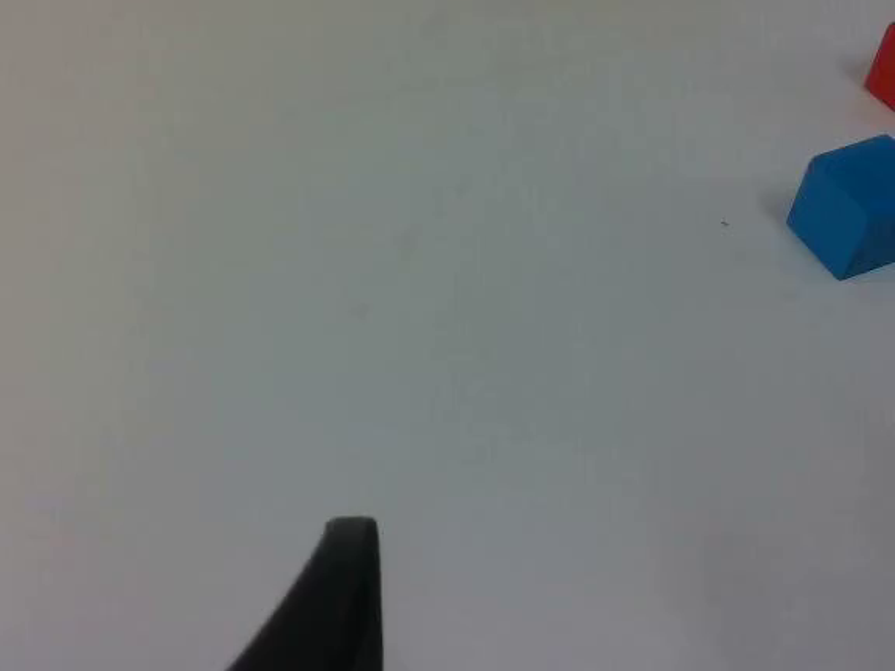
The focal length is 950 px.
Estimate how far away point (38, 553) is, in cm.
42.6
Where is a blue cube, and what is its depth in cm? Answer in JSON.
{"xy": [852, 205], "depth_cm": 48.8}
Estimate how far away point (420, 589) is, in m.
0.41
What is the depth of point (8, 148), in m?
0.61
